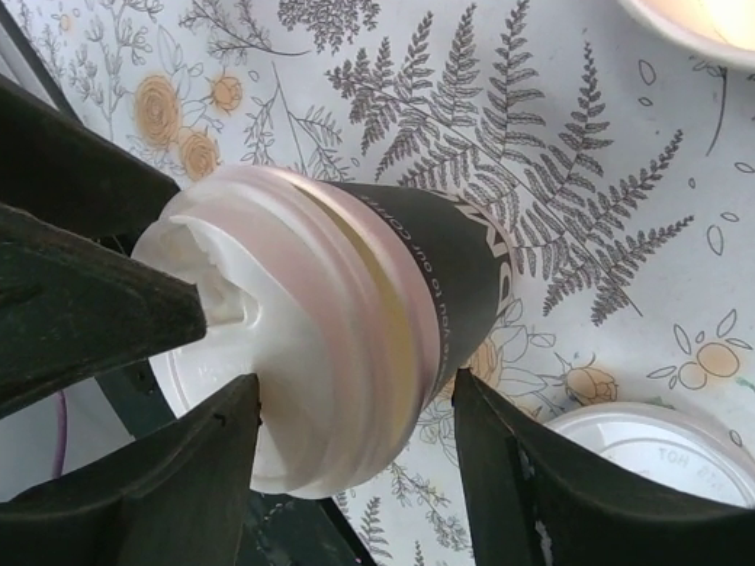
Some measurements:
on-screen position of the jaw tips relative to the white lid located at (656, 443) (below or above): above
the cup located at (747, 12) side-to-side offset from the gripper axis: 11.3cm to the right
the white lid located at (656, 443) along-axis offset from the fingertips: 1.1cm
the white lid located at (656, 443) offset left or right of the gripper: 10.4cm to the right
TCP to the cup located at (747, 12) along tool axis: 9.2cm
